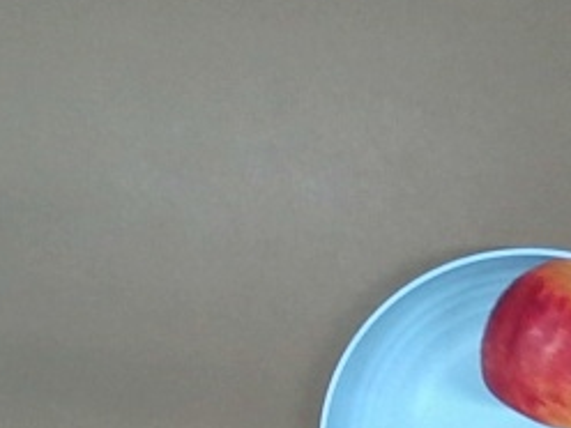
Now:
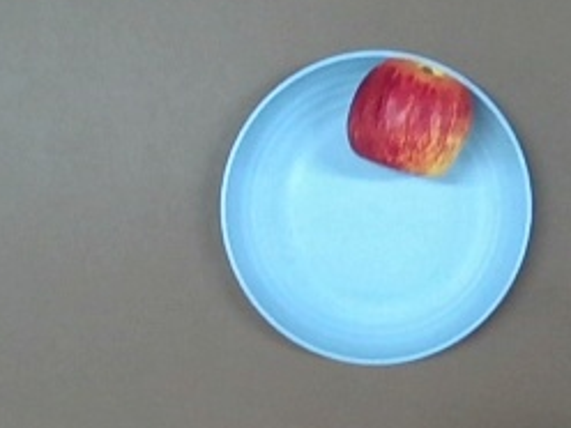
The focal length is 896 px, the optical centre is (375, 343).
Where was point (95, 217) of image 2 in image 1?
[176, 426]
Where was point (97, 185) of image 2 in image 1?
[180, 387]
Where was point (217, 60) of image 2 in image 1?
[330, 243]
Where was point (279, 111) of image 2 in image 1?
[402, 317]
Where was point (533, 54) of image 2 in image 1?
out of view
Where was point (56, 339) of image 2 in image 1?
out of view
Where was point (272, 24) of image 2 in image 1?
[402, 199]
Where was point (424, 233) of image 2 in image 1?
out of view
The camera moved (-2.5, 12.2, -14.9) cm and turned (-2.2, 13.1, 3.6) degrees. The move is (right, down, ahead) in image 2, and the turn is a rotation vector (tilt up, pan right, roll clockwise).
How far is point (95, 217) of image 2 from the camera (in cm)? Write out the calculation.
In image 1: (176, 426)
Lens distortion: small
Without the rotation = (176, 426) rotated by (2.2, -13.1, -3.6) degrees = (-48, 417)
Disparity in y = 417 - 217 = 200 px
Pixels from centre = 417 - 343 = 74 px
Depth = (focal length × move down - pixels from centre × move ahead) / disparity = (896 × 12.2 - 74 × (-14.9)) / 200 = (10931.2 - (-1102.6)) / 200 = 12033.8 / 200 = 60.2 cm
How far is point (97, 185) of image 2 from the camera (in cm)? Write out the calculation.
In image 1: (180, 387)
Lens distortion: small
Without the rotation = (180, 387) rotated by (2.2, -13.1, -3.6) degrees = (-47, 375)
Disparity in y = 375 - 185 = 190 px
Pixels from centre = 375 - 343 = 32 px
Depth = (focal length × move down - pixels from centre × move ahead) / disparity = (896 × 12.2 - 32 × (-14.9)) / 190 = (10931.2 - (-476.8)) / 190 = 11408 / 190 = 60.0 cm
